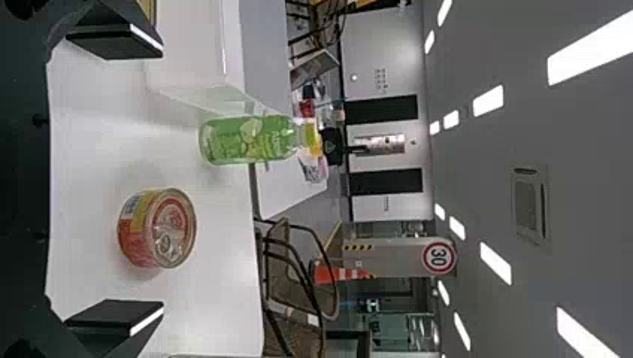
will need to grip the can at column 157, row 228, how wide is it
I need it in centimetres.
7.9 centimetres

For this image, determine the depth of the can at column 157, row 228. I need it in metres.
0.292 metres

